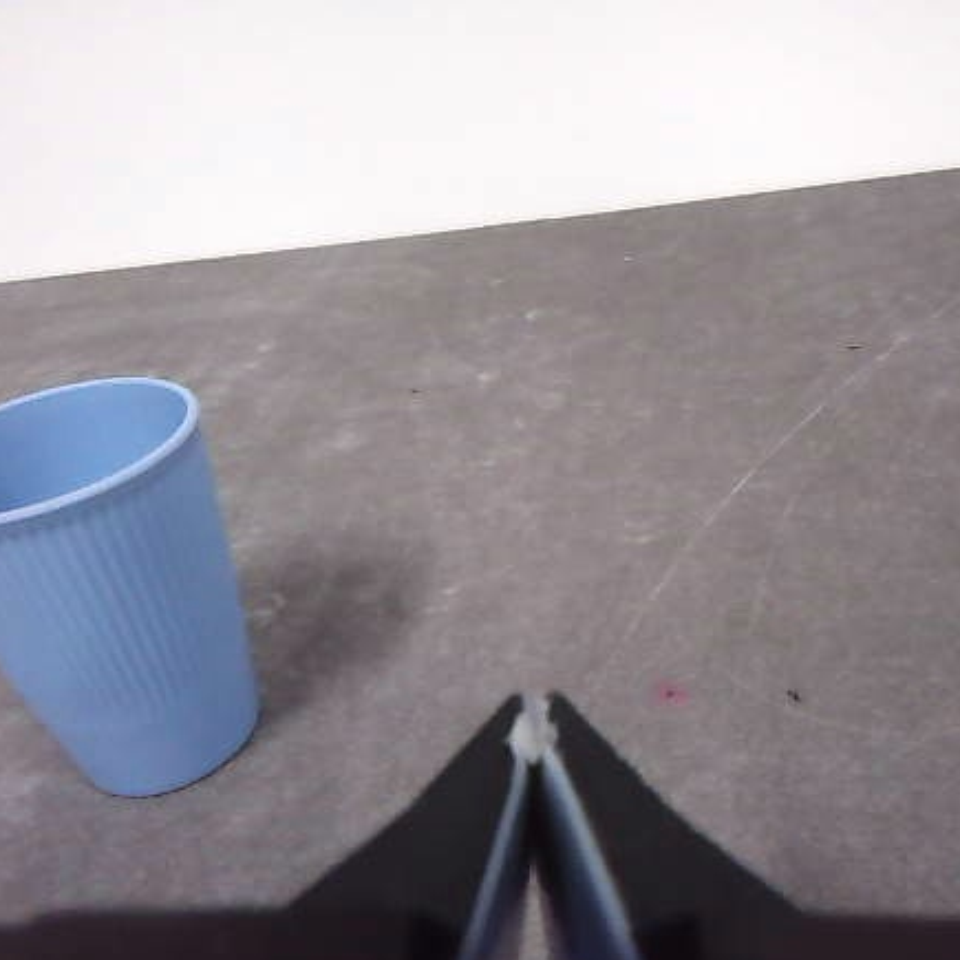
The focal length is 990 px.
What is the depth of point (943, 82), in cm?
66.2
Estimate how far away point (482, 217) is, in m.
0.737
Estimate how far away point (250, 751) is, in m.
0.308
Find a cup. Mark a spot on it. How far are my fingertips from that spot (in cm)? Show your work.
Where the fingertips would meet: at (535, 718), depth ≈ 13.4 cm
Cup: at (60, 513), depth ≈ 24.3 cm
Ahead = object depth − fingertip depth = 24.3 − 13.4 = 10.9 cm
Right of the fingertips ≈ -11.6 cm
Down from the fingertips ≈ -2.9 cm
Total distance = √(ahead² + right² + down²) = √(10.9² + (-11.6)² + (-2.9)²) = 16.2 cm
